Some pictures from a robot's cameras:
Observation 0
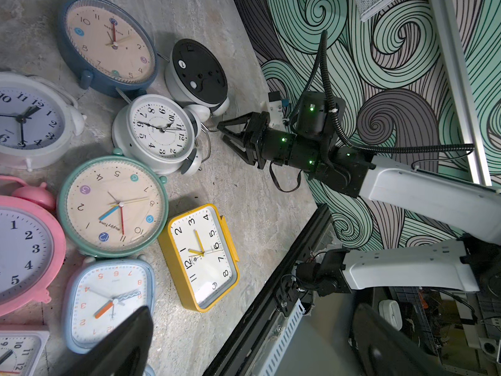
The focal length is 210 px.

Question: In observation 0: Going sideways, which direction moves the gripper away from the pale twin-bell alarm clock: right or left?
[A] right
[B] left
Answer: [A]

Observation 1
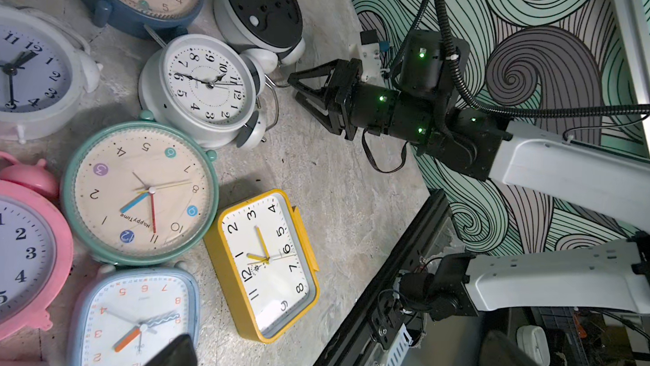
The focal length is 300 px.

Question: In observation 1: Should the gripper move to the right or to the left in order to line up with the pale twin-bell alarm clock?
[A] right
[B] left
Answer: [B]

